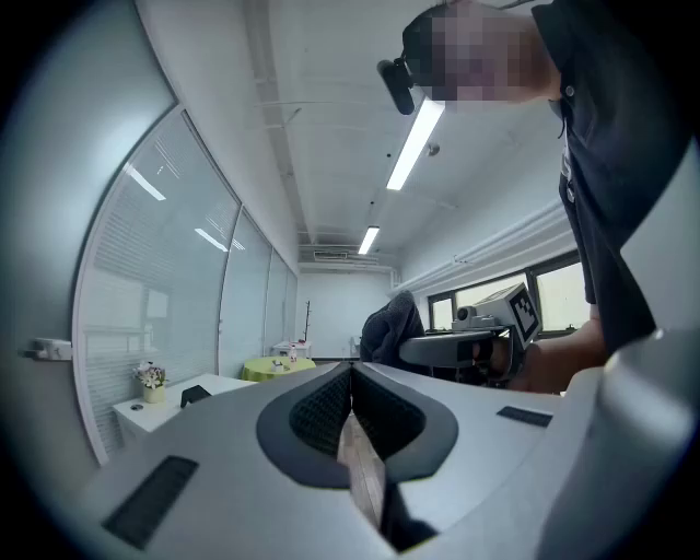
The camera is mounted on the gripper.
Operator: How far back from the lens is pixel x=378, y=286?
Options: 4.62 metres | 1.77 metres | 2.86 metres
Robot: 4.62 metres
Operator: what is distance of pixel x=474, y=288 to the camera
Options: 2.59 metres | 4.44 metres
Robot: 2.59 metres
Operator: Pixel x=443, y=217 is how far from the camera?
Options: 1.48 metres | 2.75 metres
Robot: 2.75 metres
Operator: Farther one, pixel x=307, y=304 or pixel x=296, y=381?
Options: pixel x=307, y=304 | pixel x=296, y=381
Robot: pixel x=307, y=304
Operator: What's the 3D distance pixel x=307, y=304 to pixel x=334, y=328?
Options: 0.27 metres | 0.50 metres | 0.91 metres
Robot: 0.91 metres
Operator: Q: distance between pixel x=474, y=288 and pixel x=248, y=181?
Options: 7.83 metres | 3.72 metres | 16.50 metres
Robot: 3.72 metres
